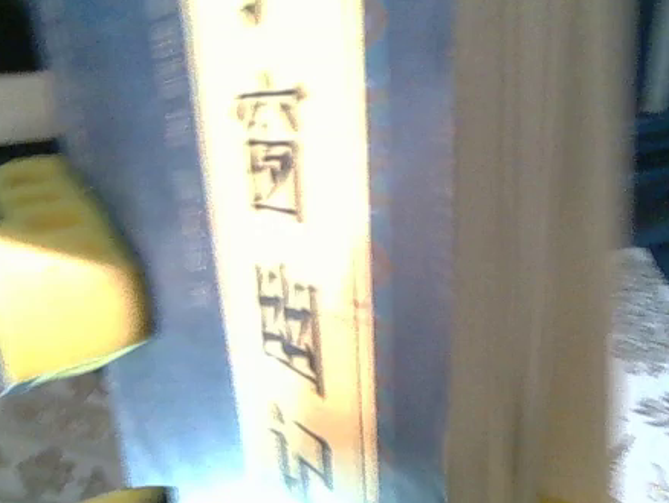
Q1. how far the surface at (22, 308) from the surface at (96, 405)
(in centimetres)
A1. 69.0 centimetres

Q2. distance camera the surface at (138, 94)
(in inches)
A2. 3.9 inches

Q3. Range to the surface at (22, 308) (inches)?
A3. 4.4 inches

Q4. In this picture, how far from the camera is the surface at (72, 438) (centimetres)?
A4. 72.5 centimetres

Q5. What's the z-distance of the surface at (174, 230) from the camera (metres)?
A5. 0.100 metres

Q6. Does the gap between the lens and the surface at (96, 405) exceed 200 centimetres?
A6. No

